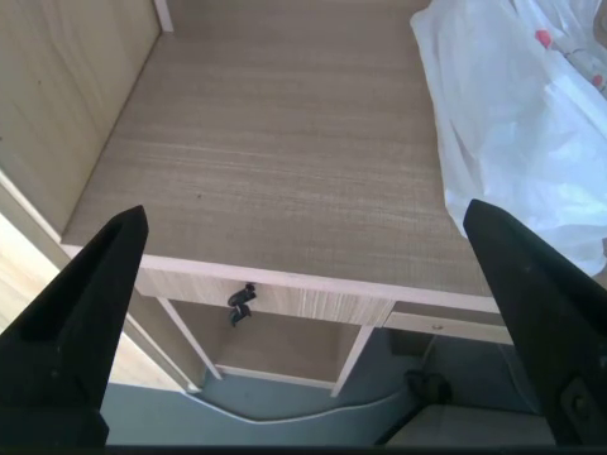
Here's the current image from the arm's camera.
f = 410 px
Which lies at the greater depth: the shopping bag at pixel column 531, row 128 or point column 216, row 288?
Point column 216, row 288
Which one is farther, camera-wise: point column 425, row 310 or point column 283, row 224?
Point column 425, row 310
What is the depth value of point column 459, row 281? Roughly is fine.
35 centimeters
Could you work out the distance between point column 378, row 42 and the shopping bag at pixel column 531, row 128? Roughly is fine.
29 centimeters
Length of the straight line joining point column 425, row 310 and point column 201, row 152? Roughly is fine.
28 centimeters
